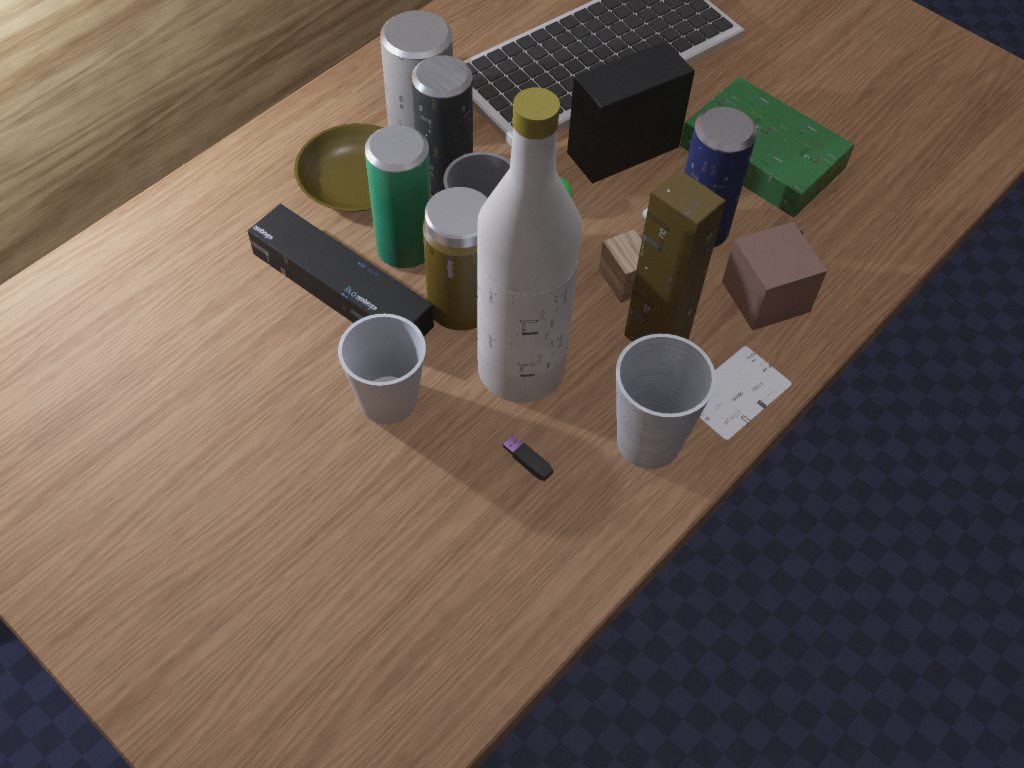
How far does the cup seen at (660, 388) lie from the point of view of this shot? Report lengths in centimetres. 92.0
camera to the USB stick seen at (528, 458) distance pls
Report lengths in centimetres. 91.7
What's the range from the camera to the box seen at (333, 270)? Report lengths in centimetres. 98.5
